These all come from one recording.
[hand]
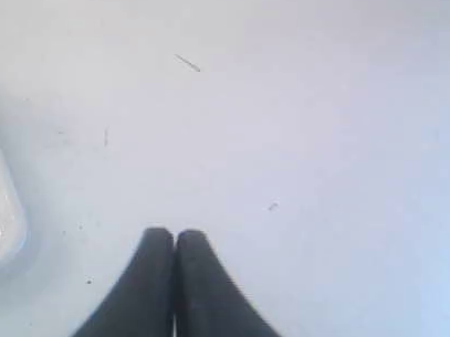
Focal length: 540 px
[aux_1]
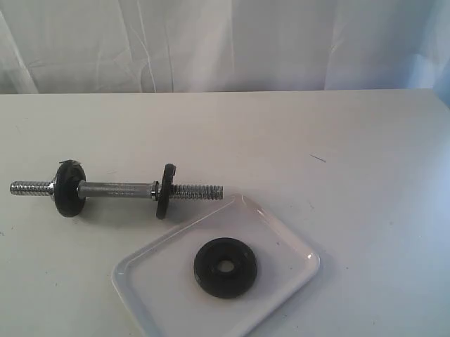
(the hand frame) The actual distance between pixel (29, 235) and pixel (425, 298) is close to twenty-two centimetres.
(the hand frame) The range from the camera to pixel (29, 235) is thirty-two centimetres.
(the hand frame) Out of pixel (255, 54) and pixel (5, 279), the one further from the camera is pixel (255, 54).
